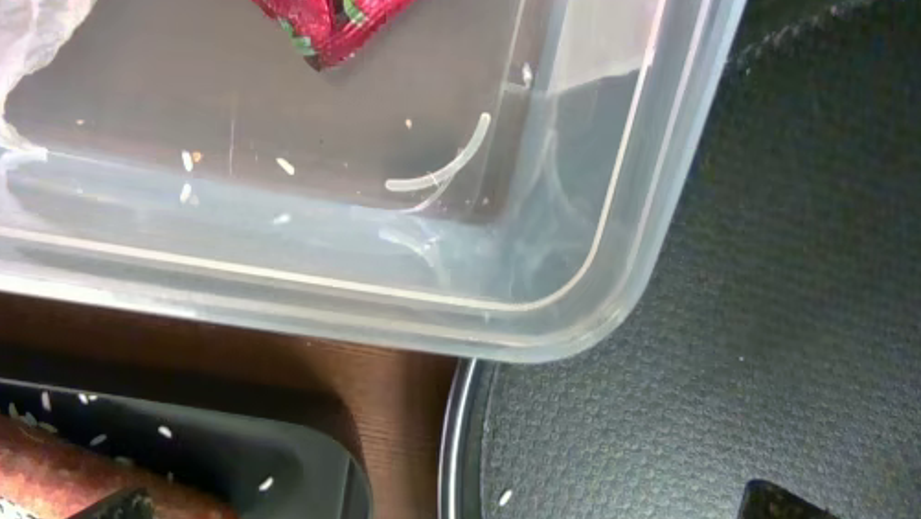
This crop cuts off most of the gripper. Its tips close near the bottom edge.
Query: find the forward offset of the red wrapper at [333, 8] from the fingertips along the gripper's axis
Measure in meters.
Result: The red wrapper at [333, 8] is 0.114m ahead.
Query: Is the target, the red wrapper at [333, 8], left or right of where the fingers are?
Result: Easy: left.
